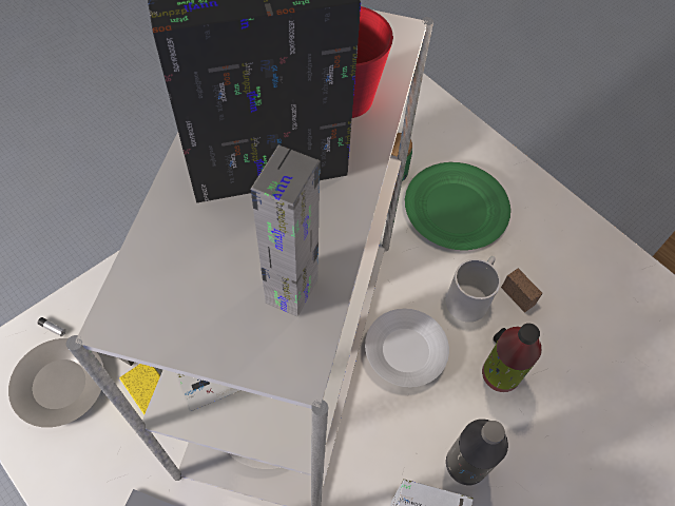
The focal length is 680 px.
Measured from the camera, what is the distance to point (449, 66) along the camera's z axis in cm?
261.6

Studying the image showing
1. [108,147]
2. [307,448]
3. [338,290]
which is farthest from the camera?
[108,147]

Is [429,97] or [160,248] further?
[429,97]

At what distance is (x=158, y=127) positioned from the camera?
2419mm

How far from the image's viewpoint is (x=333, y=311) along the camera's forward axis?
63.1cm

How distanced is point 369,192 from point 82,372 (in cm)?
70.1

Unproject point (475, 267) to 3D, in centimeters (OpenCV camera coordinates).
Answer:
(24.4, 2.5, 120.7)

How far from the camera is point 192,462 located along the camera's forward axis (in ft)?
3.54

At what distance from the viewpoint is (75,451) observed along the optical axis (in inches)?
42.99

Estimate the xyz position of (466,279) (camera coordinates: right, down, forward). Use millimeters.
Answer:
(237, 49, 1249)

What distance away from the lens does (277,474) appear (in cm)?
107.5

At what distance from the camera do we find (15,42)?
260.2cm

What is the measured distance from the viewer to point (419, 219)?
1.32 m

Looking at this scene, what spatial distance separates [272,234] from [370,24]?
311 millimetres

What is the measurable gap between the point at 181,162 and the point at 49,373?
62.3cm

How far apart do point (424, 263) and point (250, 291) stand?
0.69 meters

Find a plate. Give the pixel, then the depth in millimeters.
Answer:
(52, 386), 1140 millimeters

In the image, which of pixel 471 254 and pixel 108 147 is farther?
pixel 108 147

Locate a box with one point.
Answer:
[257,84]
